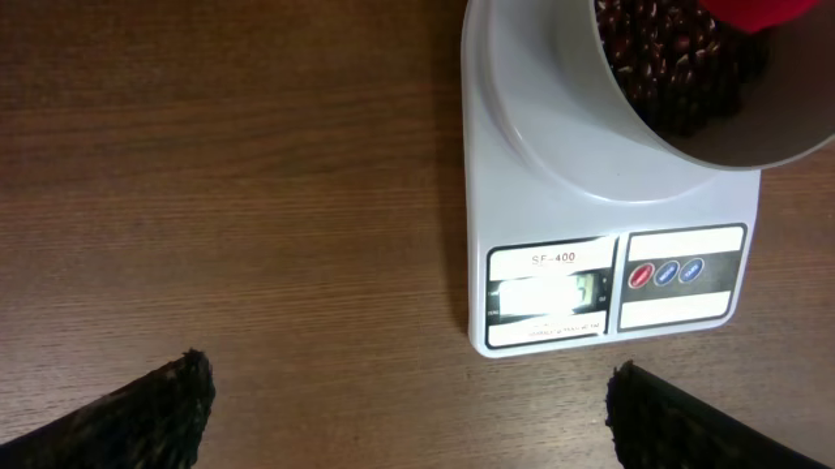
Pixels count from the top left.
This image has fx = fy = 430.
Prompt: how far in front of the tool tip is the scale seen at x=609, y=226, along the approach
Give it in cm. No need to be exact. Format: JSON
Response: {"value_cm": 12}

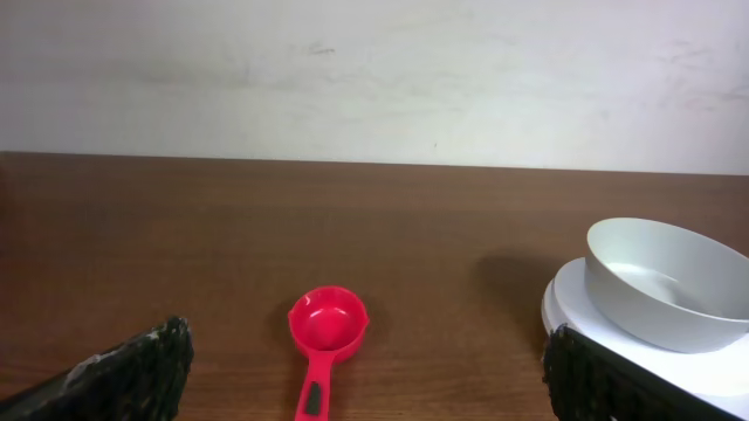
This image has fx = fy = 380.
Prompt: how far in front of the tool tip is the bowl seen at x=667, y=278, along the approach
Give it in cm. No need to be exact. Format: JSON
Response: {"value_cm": 20}

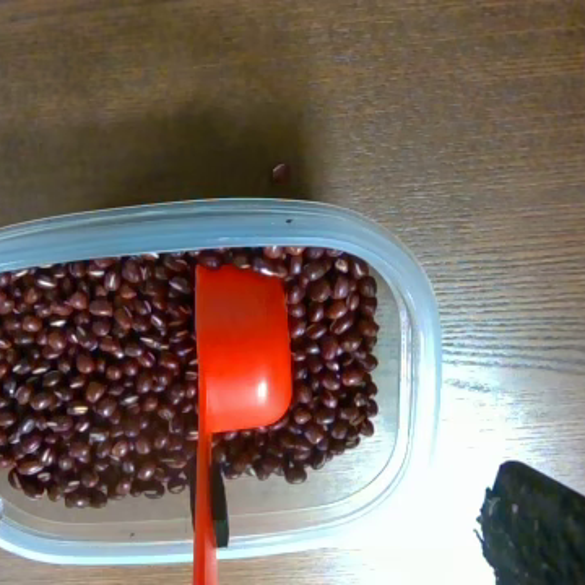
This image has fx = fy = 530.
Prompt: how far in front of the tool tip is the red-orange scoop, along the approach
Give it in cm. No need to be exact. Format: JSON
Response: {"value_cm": 8}

